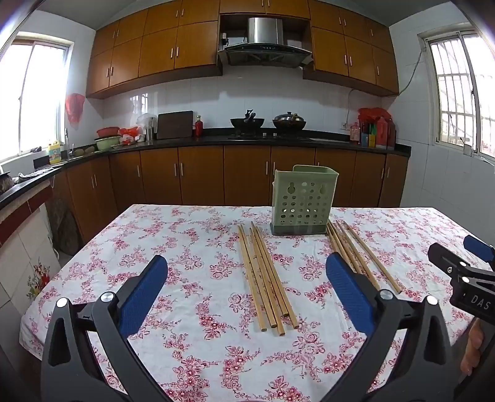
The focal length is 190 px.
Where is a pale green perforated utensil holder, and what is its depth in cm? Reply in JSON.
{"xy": [302, 203], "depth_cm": 38.4}
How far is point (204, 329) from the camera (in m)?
0.191
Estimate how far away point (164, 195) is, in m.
1.600
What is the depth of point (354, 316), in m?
0.068
